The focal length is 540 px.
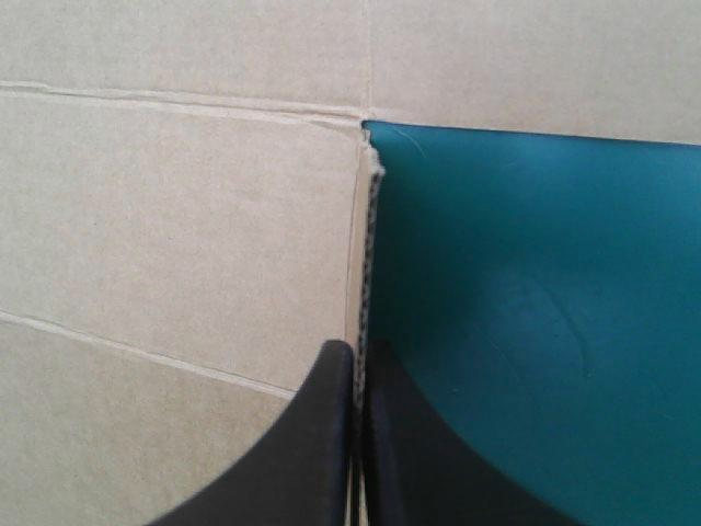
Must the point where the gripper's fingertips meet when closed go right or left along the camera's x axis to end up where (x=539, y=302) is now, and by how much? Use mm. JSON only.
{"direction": "right", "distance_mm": 54}

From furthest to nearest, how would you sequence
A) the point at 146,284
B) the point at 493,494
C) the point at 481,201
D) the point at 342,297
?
the point at 146,284 > the point at 342,297 > the point at 481,201 > the point at 493,494

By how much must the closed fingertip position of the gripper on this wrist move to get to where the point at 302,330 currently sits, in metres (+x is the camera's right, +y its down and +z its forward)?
(-0.018, 0.002, 0.073)

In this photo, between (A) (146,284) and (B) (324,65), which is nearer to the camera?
(B) (324,65)

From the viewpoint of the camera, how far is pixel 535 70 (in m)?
0.143

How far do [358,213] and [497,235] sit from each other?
0.044 metres

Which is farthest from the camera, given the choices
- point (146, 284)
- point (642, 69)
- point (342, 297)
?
point (146, 284)

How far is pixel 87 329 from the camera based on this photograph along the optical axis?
0.242 m

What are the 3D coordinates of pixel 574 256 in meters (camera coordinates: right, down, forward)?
(0.063, 0.005, 0.151)

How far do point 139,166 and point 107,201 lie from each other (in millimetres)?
24

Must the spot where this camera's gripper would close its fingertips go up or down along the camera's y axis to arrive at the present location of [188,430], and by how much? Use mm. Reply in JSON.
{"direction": "down", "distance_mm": 50}

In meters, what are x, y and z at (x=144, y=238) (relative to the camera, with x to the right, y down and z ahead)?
(-0.081, 0.000, 0.215)

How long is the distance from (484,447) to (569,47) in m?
0.124

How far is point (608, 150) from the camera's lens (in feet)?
0.463

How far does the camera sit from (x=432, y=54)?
0.152 metres

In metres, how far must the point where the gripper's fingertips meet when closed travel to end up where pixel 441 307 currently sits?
0.057

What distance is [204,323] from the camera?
0.701ft

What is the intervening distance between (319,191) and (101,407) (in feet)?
0.522

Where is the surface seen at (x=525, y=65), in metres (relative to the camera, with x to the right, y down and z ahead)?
(0.046, -0.045, 0.144)

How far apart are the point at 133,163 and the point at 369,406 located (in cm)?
15.4

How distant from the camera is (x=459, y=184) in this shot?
15.9 cm

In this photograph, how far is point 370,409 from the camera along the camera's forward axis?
9.2 cm

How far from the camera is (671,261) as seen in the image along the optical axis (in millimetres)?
142

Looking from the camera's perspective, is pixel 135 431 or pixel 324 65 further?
pixel 135 431

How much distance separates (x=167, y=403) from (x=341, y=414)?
0.171 meters

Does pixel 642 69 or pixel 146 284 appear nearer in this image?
pixel 642 69

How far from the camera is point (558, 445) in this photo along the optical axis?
168 millimetres
